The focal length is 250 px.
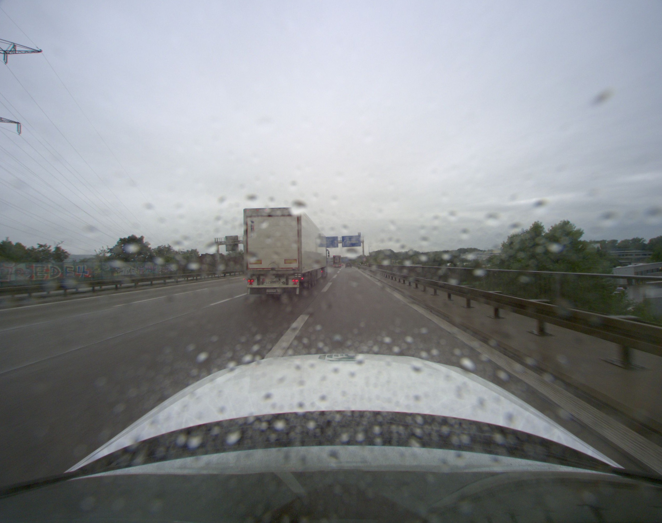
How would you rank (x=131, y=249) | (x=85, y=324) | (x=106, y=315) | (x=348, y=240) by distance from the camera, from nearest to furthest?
(x=85, y=324) → (x=106, y=315) → (x=131, y=249) → (x=348, y=240)

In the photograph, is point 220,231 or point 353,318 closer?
point 353,318

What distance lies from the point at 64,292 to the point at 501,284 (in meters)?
18.9

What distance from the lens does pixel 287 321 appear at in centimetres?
666

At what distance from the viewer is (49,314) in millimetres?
8219

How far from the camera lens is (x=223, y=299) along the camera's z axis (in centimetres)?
980

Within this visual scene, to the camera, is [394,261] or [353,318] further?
[394,261]

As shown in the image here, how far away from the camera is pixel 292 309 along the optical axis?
26.6ft

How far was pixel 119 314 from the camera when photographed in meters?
8.09

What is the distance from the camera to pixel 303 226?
998cm

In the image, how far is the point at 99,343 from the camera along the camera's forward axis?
5074 millimetres

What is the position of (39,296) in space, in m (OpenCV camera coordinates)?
(-14.05, 1.70, 11.74)

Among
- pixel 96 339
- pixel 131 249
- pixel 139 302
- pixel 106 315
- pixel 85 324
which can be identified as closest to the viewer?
pixel 96 339

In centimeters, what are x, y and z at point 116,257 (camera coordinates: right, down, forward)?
(-4229, -41, 4779)

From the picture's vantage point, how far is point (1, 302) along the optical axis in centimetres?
1033

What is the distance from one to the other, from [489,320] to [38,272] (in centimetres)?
4222

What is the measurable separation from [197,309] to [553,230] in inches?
1382

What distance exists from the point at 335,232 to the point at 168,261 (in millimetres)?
44708

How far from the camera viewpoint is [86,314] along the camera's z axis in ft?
26.3

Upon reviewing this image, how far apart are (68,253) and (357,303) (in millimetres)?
48684

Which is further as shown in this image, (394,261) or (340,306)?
(394,261)

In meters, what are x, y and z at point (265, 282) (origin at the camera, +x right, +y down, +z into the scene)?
(-2.82, 0.88, 9.92)

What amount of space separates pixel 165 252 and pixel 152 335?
220ft
